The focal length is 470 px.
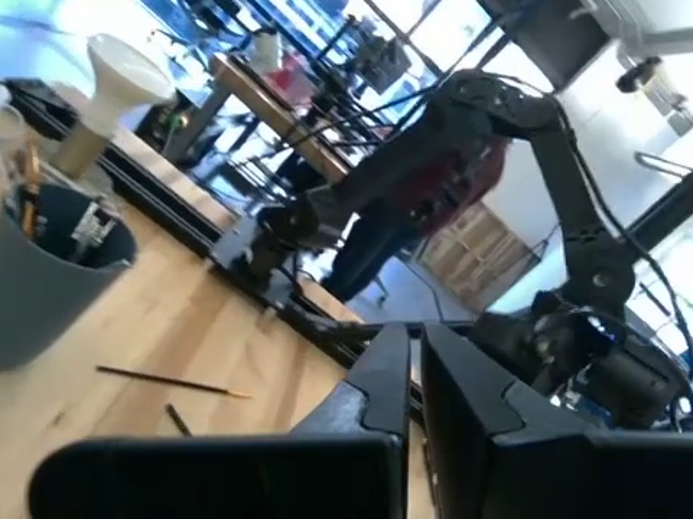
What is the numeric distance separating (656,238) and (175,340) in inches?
24.18

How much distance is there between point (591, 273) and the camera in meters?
0.433

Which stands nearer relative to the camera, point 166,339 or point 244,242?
point 166,339

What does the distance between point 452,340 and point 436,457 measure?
0.022 meters

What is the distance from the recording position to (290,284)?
2.384 ft

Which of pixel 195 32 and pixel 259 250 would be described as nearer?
pixel 259 250

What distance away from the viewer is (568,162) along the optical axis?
462 millimetres

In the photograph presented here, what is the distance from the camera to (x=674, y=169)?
3.849 meters

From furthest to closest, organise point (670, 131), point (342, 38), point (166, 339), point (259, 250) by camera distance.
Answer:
1. point (670, 131)
2. point (342, 38)
3. point (259, 250)
4. point (166, 339)

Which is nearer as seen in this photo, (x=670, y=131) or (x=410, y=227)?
(x=410, y=227)

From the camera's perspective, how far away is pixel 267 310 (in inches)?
26.16

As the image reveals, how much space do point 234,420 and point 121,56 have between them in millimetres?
392

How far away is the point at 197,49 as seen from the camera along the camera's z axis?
144.27 inches

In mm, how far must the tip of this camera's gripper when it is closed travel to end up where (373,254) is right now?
2133

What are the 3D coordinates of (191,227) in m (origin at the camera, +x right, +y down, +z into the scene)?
(-0.216, -0.045, 0.667)

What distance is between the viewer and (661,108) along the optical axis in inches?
157.26

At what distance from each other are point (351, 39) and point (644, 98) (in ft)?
8.734

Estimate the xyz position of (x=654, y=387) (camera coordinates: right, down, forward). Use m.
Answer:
(0.271, 0.112, 0.392)

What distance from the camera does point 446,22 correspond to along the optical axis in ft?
12.653

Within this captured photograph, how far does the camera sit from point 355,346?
2.386 ft

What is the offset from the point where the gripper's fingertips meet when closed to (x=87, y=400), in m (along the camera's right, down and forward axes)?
(-0.221, 0.092, 0.271)

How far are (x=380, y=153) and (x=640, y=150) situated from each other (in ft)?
14.670

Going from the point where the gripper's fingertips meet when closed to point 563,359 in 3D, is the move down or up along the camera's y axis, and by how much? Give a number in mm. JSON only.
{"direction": "down", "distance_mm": 72}

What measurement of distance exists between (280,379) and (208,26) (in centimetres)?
377.7

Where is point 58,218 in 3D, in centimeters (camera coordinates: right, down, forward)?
(-20.8, -3.0, 34.8)

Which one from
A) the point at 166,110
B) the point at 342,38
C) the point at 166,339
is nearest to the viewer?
the point at 166,339

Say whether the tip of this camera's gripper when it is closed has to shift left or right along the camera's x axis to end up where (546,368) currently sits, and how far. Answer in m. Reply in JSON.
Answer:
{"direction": "right", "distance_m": 0.161}
